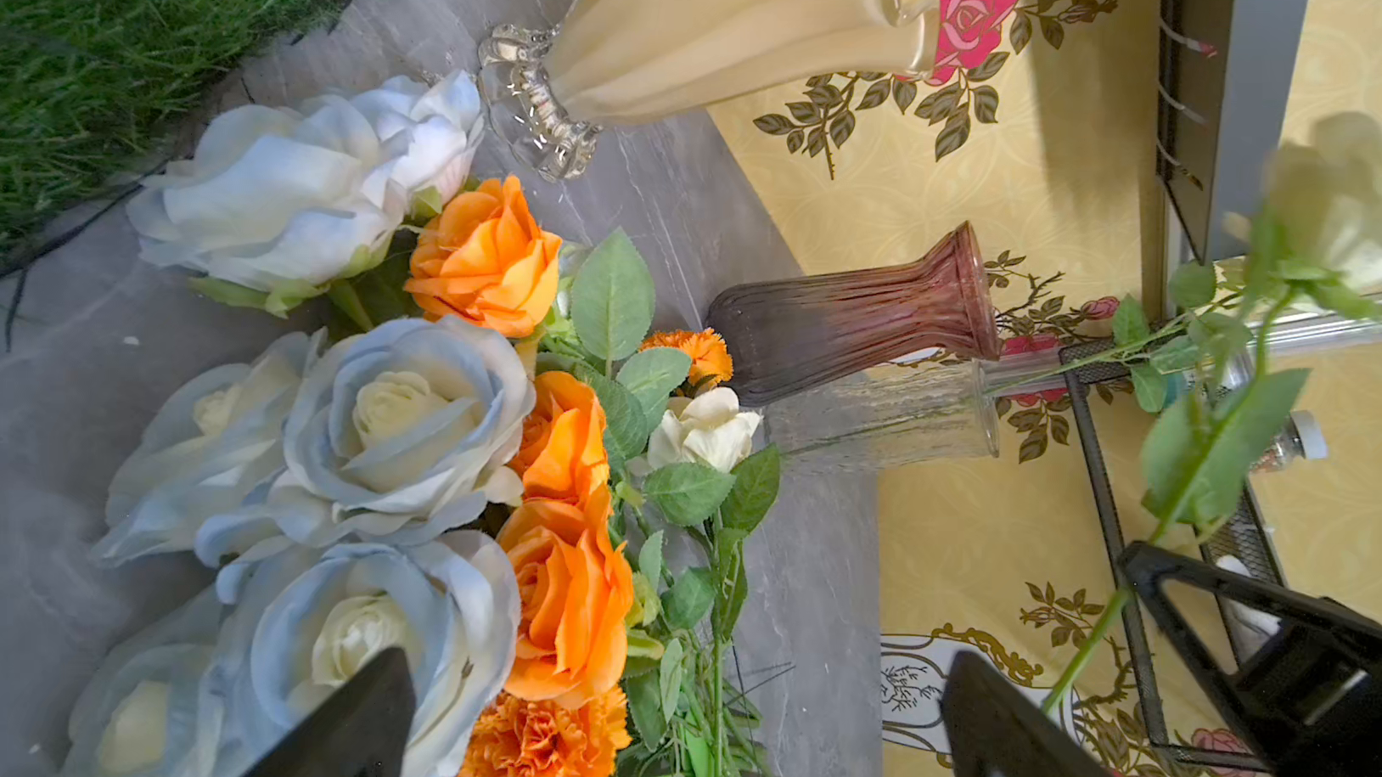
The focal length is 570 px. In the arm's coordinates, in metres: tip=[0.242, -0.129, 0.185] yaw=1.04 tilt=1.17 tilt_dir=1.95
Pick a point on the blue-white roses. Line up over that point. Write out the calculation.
Blue-white roses: at (396, 414)
Spot straight below the gripper: (344, 643)
Error right in the picture: about 0.002 m
Error up in the picture: about 0.059 m
Picture right, in the arm's axes = (cos(yaw), sin(yaw)) = (cos(1.04), sin(1.04)) = (0.506, 0.862)
Picture up, in the arm's axes = (-sin(yaw), cos(yaw)) = (-0.862, 0.506)
Move = error right * picture right + error up * picture up = 0.002 * (0.506, 0.862) + 0.059 * (-0.862, 0.506) = (-0.050, 0.032) m
Target = tip + move = (0.242, -0.129) + (-0.050, 0.032) = (0.192, -0.097) m
Length of the move = sqrt((-0.050)^2 + 0.032^2) = 0.059 m
Lined up before the move (within 0.02 m)? 0.059 >= 0.02, so no
